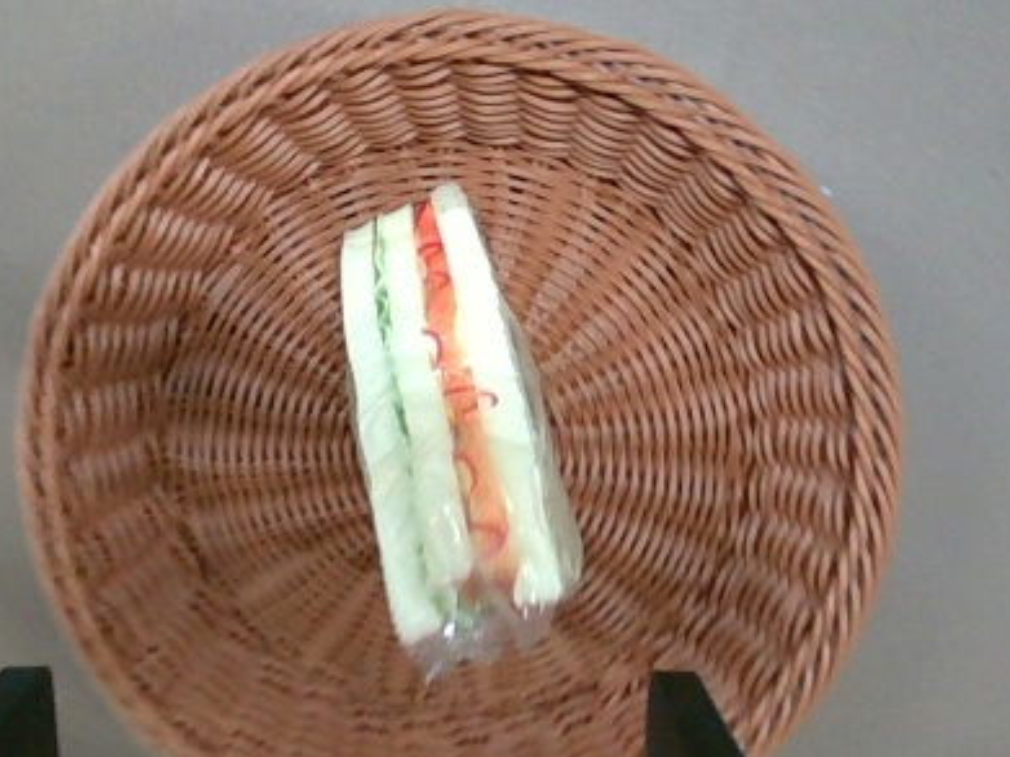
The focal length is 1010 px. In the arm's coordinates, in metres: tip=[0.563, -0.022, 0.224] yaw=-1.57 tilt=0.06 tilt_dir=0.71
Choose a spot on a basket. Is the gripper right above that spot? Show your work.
Basket: pixel (693, 300)
Spot straight below the gripper: (402, 504)
Gap right in the image ≈ 0.101 m
Gap up in the image ≈ 0.049 m
Image right, in the arm's axes = (cos(yaw), sin(yaw)) = (cos(-1.57), sin(-1.57)) = (0.001, -1.000)
Image up, in the arm's axes = (-sin(yaw), cos(yaw)) = (1.000, 0.001)
Move = gap right × image right + gap up × image up = 0.101 × (0.001, -1.000) + 0.049 × (1.000, 0.001) = (0.049, -0.101) m
Goal = tip + move = (0.563, -0.022) + (0.049, -0.101) = (0.612, -0.123) m
Distance to move = √(0.049² + (-0.101)²) = 0.112 m
Lined up (within 0.02 m)? 0.112 ≥ 0.02, so no
